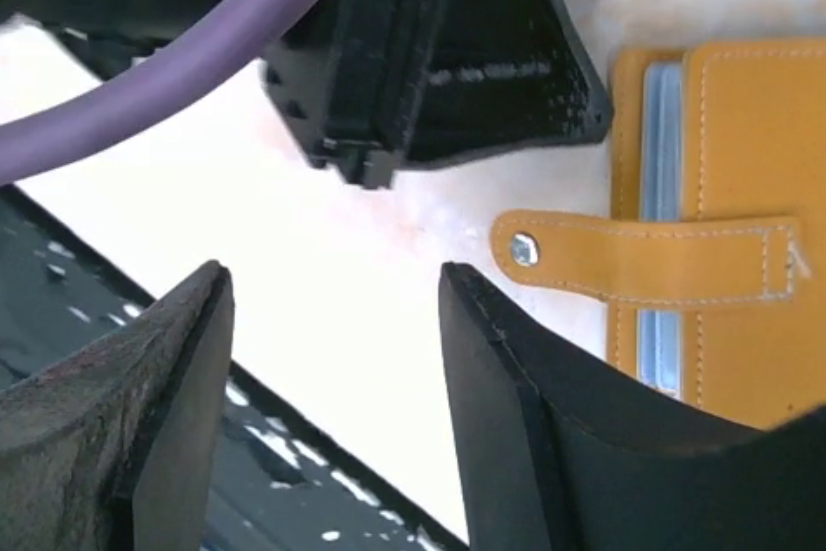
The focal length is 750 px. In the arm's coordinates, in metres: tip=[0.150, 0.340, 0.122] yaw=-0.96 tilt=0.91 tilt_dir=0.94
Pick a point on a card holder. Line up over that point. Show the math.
Card holder: pixel (821, 218)
Where the gripper would land: (467, 228)
Gap right in the image ~ 0.095 m
Gap up in the image ~ 0.009 m
Image right, in the arm's axes = (cos(yaw), sin(yaw)) = (cos(-0.96), sin(-0.96)) = (0.574, -0.819)
Image up, in the arm's axes = (-sin(yaw), cos(yaw)) = (0.819, 0.574)
Move = gap right * image right + gap up * image up = 0.095 * (0.574, -0.819) + 0.009 * (0.819, 0.574) = (0.062, -0.073) m
New position = tip + move = (0.150, 0.340) + (0.062, -0.073) = (0.212, 0.267) m
Distance to move = sqrt(0.062**2 + (-0.073)**2) = 0.096 m
Already lined up (within 0.02 m)? 0.096 >= 0.02, so no
